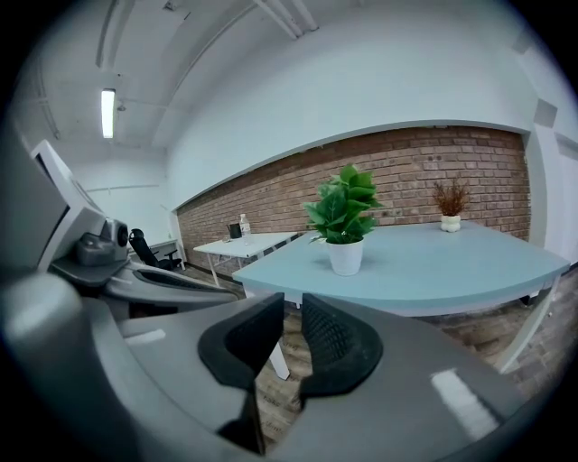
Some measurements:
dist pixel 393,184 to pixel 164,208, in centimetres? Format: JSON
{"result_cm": 420.1}
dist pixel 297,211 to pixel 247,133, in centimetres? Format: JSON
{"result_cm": 88.8}
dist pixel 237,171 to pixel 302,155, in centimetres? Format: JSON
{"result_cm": 66.6}
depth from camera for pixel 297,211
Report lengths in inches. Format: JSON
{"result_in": 45.5}
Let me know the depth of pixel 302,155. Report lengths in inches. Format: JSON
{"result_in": 40.9}
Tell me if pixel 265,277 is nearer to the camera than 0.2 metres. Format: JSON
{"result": false}
